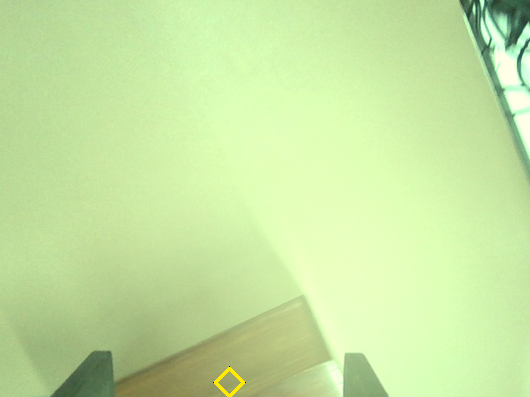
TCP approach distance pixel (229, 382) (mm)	228
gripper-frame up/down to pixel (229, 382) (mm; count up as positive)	-120
